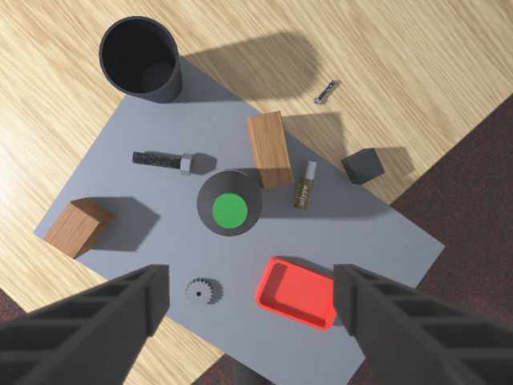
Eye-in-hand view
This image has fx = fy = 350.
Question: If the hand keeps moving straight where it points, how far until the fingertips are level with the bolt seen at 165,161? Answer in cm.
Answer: Approximately 32.0 centimetres

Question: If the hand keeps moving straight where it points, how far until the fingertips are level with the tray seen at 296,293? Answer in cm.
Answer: Approximately 34.6 centimetres

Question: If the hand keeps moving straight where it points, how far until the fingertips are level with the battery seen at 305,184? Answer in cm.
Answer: Approximately 33.1 centimetres

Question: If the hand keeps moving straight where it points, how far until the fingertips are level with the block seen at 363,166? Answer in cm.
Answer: Approximately 31.8 centimetres

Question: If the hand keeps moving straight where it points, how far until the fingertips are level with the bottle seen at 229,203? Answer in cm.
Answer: Approximately 17.1 centimetres

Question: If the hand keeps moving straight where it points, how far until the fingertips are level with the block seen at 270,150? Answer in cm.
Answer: Approximately 28.7 centimetres

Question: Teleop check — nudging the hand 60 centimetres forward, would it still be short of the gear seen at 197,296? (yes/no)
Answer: No

